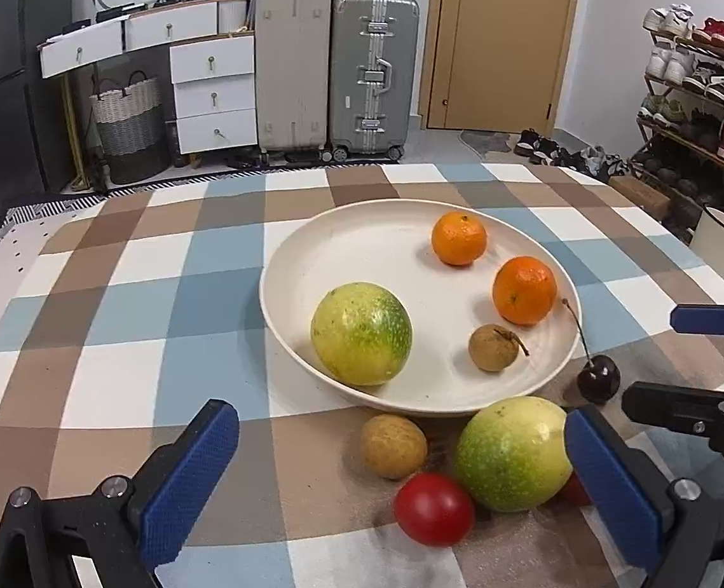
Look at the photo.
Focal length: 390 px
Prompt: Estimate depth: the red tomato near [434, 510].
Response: Somewhere near 14.6 cm.

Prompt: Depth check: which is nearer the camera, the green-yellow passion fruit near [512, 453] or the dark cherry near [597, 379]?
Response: Should be the green-yellow passion fruit.

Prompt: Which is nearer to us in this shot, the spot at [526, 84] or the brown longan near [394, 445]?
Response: The brown longan near [394, 445] sits closer.

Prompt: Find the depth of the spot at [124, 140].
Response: Roughly 152.6 cm.

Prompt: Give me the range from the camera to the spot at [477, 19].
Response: It's about 207.1 cm away.

